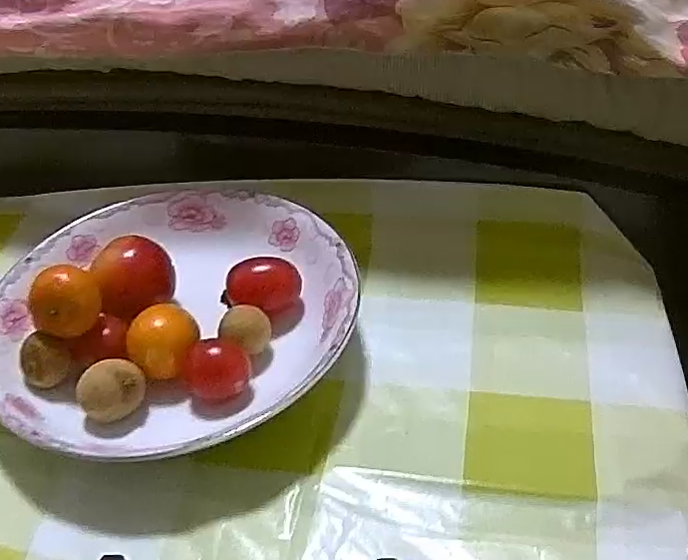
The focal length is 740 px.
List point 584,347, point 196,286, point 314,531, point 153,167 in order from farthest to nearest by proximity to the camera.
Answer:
point 153,167
point 196,286
point 584,347
point 314,531

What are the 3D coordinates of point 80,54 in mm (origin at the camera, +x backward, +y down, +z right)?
(-383, -130, -141)

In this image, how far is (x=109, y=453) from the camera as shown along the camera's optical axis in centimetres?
26.2

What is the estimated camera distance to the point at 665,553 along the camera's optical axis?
0.837 ft

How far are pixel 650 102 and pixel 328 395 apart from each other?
21.8 cm

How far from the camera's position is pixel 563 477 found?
28.6 cm

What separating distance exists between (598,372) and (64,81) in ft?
1.155

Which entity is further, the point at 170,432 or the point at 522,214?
the point at 522,214

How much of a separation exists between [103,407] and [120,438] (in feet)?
0.051

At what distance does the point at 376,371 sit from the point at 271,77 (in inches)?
6.81

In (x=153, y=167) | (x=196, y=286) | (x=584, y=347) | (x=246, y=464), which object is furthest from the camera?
(x=153, y=167)

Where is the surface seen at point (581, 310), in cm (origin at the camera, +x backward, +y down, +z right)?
(-35.9, 1.2, 11.9)

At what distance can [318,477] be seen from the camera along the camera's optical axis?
29.3 centimetres

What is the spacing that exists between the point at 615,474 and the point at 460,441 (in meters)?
0.068

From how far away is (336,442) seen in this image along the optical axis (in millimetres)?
306

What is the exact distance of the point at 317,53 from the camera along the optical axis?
378 millimetres

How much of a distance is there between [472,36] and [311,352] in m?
0.174

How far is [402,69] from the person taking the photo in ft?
1.231

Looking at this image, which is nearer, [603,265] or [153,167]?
[603,265]

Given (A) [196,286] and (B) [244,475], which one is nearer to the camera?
(B) [244,475]

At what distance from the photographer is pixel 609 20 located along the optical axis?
324mm

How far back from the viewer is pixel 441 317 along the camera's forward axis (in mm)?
361

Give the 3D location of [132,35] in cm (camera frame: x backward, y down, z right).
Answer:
(-36.6, -13.2, -10.7)
